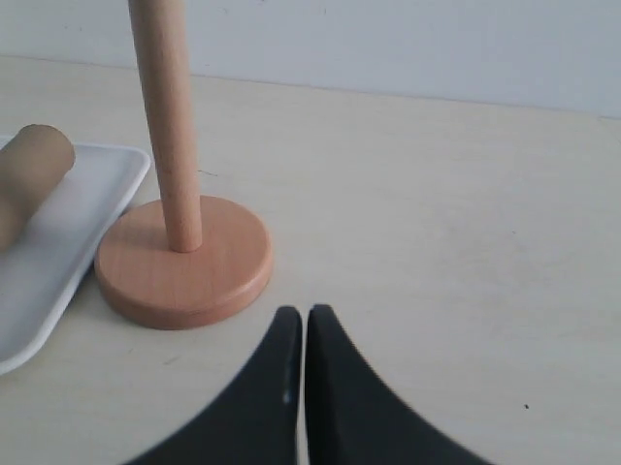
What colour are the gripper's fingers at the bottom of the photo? Black.
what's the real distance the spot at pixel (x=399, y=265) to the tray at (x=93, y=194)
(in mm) 273 mm
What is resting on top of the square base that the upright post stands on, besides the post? Nothing; the base is round.
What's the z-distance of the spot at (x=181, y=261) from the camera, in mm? 343 mm
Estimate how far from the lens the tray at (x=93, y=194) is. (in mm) 427 mm
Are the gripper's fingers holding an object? No, there is nothing between the gripper's fingers.
